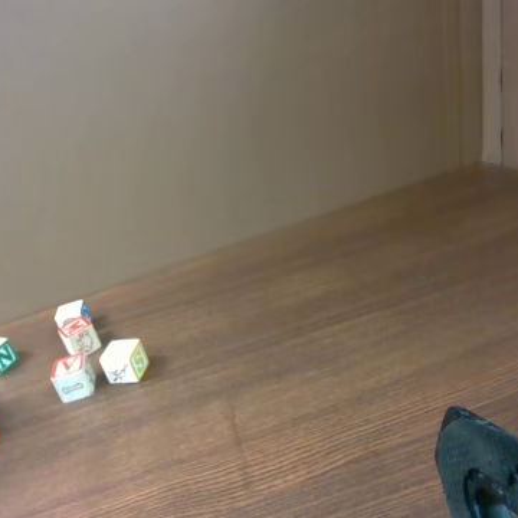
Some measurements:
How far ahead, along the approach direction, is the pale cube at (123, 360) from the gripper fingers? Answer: 275 mm
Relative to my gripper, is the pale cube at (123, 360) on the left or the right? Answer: left
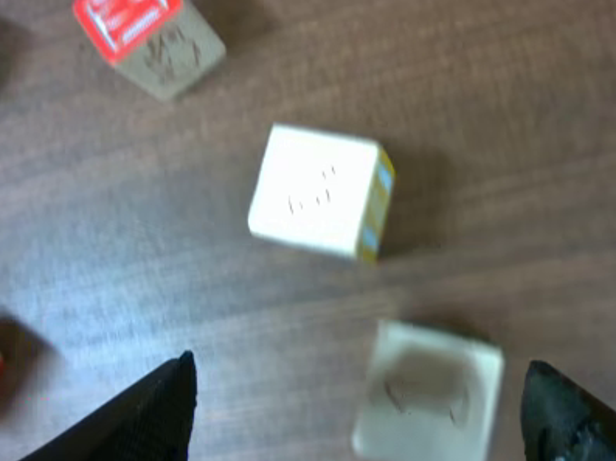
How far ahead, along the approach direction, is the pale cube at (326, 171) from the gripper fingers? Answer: 54 mm
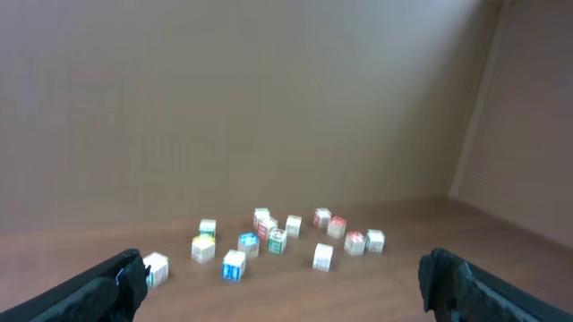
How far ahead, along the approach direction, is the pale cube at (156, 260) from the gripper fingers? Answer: 262 mm
